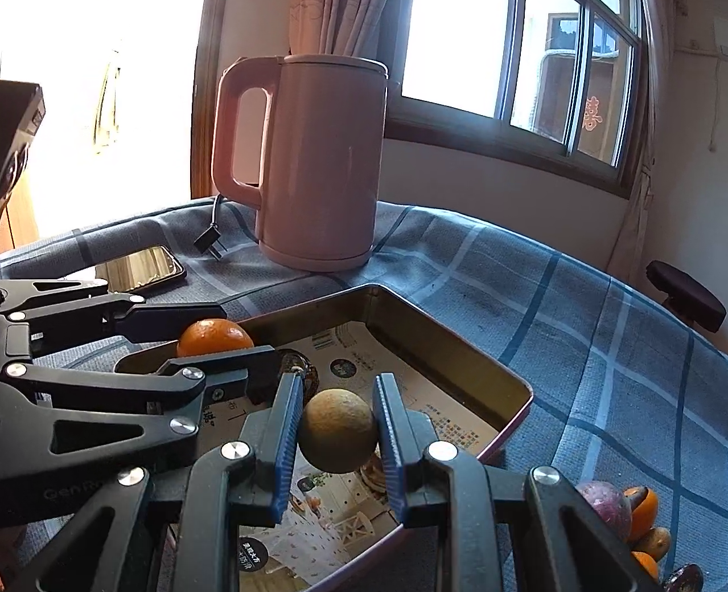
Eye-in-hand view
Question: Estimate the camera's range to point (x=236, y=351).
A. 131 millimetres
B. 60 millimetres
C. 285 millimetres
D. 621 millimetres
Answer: A

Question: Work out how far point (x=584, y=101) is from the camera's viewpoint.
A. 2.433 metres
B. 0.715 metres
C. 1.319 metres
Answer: C

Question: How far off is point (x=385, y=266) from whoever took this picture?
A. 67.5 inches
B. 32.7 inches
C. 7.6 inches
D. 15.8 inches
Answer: D

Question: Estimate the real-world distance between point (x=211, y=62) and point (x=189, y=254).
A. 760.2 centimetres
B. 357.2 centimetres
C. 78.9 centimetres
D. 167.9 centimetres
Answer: C

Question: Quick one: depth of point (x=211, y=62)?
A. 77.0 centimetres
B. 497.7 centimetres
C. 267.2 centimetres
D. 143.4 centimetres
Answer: A

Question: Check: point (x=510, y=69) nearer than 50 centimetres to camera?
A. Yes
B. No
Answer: B

